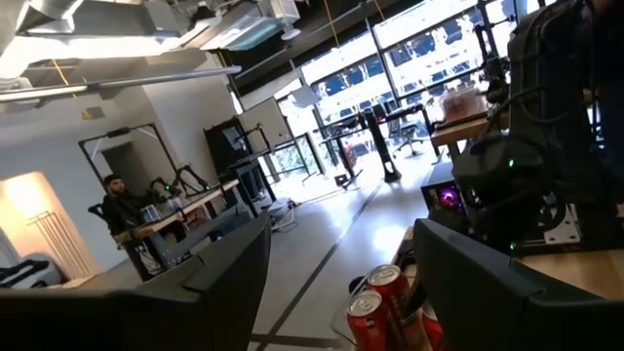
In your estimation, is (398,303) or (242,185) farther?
(242,185)

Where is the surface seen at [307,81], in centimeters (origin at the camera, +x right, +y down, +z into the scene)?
(-12.0, -155.1, 504.8)

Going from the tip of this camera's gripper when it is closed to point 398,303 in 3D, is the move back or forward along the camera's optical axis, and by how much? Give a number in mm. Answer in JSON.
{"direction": "forward", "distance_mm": 371}

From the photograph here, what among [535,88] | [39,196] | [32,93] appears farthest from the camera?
[39,196]

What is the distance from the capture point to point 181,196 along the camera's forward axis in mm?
3564

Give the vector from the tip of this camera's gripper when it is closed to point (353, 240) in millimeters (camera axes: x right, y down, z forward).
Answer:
(346, 556, 2828)

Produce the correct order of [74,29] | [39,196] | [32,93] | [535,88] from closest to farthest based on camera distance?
1. [535,88]
2. [74,29]
3. [32,93]
4. [39,196]

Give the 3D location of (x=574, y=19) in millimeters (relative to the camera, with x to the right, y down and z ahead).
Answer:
(370, -227, 446)

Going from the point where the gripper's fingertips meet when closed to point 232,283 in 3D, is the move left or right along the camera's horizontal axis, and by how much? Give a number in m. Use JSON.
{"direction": "left", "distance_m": 0.028}

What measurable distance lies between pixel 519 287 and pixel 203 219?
378.2 centimetres

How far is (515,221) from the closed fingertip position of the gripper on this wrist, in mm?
339

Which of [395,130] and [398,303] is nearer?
[398,303]

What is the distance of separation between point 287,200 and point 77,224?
113.39 inches

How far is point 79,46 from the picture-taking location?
3028 millimetres

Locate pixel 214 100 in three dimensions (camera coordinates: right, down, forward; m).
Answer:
(-1.701, -1.304, 5.301)

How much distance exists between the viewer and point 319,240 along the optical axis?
3261 millimetres

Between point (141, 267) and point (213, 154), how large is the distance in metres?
2.190

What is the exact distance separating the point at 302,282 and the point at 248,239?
262.3cm

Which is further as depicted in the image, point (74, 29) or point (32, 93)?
point (32, 93)

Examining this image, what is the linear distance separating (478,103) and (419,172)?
2037 mm

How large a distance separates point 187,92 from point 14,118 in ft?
7.053

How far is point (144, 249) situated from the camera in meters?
3.315

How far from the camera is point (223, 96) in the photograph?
5460mm

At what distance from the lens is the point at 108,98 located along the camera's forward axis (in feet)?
15.259

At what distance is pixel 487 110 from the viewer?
1827 millimetres

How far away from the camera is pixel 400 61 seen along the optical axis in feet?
14.323

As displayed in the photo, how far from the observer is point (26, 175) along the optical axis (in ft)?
13.167
